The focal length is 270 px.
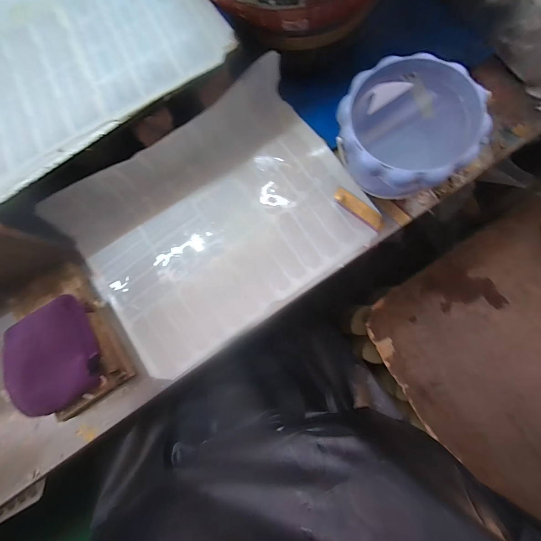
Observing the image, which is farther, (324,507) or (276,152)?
(276,152)

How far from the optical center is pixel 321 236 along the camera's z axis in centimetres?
40.7

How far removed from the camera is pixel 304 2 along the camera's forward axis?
291 mm

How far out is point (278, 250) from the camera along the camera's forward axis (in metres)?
0.41

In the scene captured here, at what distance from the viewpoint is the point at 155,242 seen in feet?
1.42

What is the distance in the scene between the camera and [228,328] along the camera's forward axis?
1.297 feet

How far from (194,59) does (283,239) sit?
248 millimetres

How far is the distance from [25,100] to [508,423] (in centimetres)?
101.4

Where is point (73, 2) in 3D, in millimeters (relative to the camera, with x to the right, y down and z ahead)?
(-262, -356, 363)

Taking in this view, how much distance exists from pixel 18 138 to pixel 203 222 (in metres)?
0.24

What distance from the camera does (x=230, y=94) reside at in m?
0.36

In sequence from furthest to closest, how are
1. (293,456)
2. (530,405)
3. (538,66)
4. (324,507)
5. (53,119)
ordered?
(530,405) > (538,66) > (53,119) > (293,456) > (324,507)

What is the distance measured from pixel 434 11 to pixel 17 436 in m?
0.94

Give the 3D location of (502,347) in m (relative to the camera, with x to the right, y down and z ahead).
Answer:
(0.523, 0.174, 0.615)

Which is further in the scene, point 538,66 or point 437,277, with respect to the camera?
point 437,277

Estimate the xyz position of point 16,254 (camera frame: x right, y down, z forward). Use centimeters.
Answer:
(-37.6, -2.4, 40.3)

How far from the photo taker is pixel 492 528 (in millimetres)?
189

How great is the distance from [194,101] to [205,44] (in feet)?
0.20

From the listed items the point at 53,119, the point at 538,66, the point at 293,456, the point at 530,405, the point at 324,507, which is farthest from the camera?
the point at 530,405

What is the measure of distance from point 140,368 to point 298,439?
0.27 metres

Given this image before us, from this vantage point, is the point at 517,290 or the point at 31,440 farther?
the point at 517,290

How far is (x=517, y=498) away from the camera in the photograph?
54.3 cm

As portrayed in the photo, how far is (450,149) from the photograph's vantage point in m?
0.34
